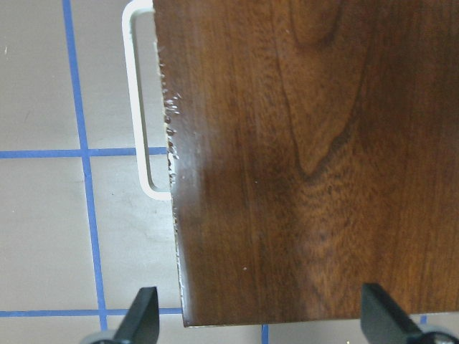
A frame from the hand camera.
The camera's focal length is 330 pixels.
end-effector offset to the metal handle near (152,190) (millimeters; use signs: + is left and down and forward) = (+83, -27, +137)
